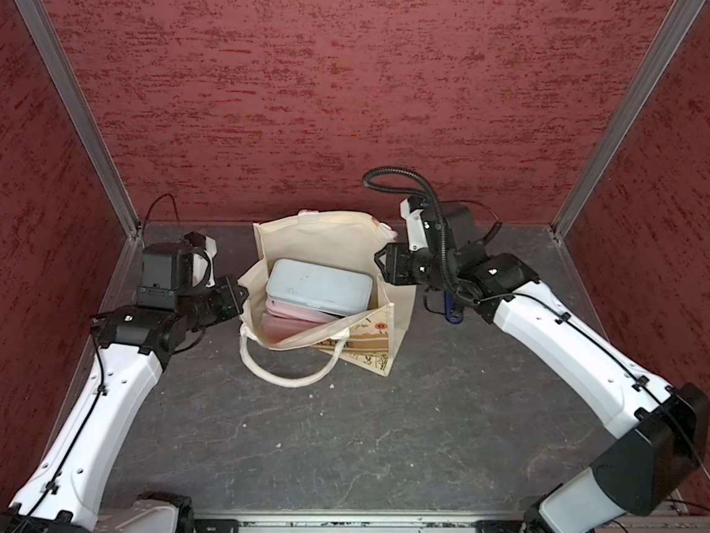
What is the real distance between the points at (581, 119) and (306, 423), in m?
0.905
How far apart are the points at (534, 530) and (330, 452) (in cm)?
35.8
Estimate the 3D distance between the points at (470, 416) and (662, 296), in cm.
45.4
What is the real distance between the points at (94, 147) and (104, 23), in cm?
28.9
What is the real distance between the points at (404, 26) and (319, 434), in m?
0.799
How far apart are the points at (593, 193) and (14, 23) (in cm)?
130.0
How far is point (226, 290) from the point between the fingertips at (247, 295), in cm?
10.7
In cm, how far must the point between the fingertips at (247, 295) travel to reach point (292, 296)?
12.2
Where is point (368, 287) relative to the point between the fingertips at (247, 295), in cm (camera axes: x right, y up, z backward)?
22.0, 1.0, -9.7
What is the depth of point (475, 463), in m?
0.844
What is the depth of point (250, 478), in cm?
82.7
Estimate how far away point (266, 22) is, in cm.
84.6
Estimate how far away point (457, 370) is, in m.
0.962
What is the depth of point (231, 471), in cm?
83.1
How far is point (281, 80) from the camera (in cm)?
93.8
